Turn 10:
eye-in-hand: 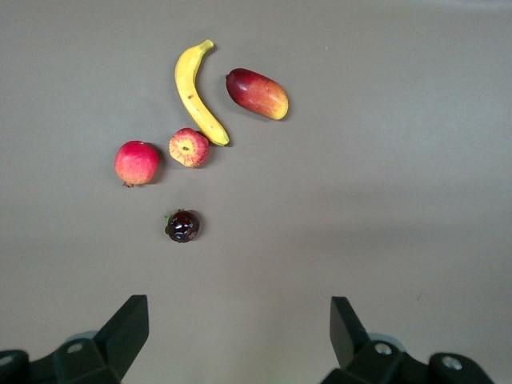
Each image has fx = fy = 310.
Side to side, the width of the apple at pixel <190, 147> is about 3 inches.
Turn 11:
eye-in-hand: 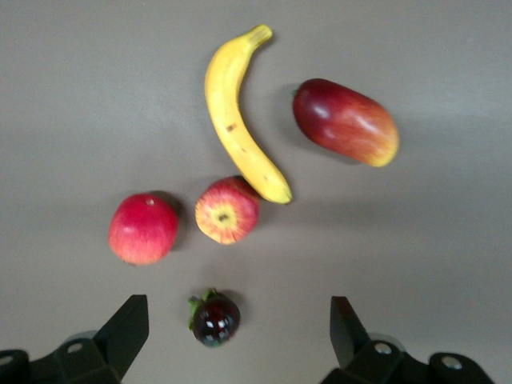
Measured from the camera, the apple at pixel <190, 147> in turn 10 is 21 inches away.
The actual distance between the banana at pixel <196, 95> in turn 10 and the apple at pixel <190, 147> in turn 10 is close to 4 inches.
